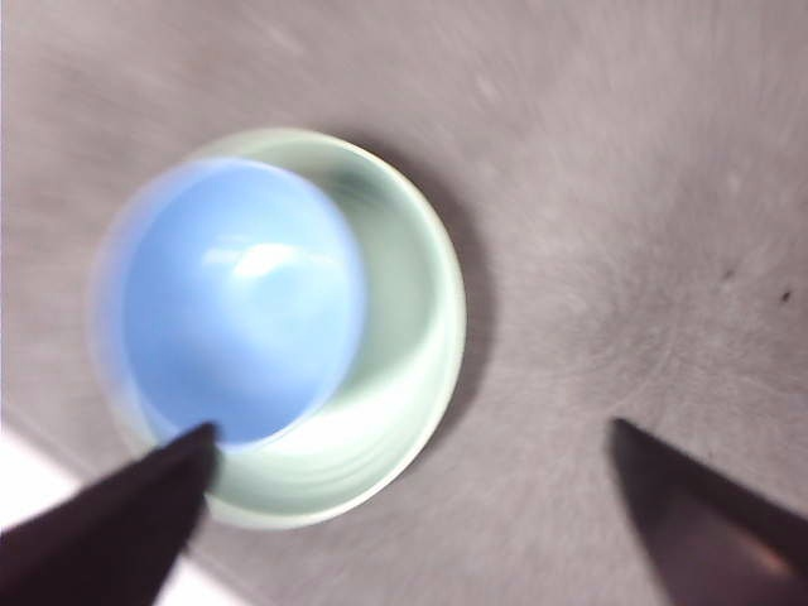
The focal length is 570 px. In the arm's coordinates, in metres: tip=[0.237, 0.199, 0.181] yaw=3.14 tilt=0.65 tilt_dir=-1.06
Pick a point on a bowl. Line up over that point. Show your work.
Bowl: at (234, 304)
Where the gripper would land: (531, 423)
Offset right in the image ≈ -0.155 m
Offset up in the image ≈ 0.061 m
Image right, in the arm's axes = (cos(yaw), sin(yaw)) = (cos(3.14), sin(3.14)) = (-1.000, 0.002)
Image up, in the arm's axes = (-sin(yaw), cos(yaw)) = (-0.002, -1.000)
Move = offset right × image right + offset up × image up = -0.155 × (-1.000, 0.002) + 0.061 × (-0.002, -1.000) = (0.155, -0.061) m
Target = tip + move = (0.237, 0.199) + (0.155, -0.061) = (0.392, 0.138) m
Length of the move = √(0.155² + (-0.061)²) = 0.167 m
Lined up before the move (within 0.02 m)? 0.167 ≥ 0.02, so no
